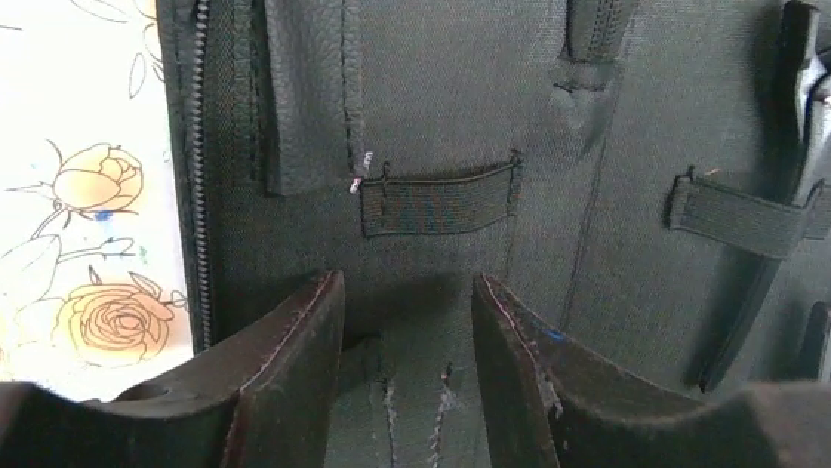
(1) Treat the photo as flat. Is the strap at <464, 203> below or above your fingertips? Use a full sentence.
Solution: The strap at <464, 203> appears above the fingertips in the photo.
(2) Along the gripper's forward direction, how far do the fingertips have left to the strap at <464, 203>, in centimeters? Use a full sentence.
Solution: The forward offset of the strap at <464, 203> from the gripper's fingertips along the approach axis is 2.0 cm.
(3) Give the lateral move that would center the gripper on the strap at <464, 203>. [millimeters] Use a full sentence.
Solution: With respect to the gripper tips, the lateral displacement of the strap at <464, 203> is 15 mm right.
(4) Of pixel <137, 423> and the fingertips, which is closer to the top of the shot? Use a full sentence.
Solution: The fingertips are nearer the top of the shot than pixel <137, 423>.
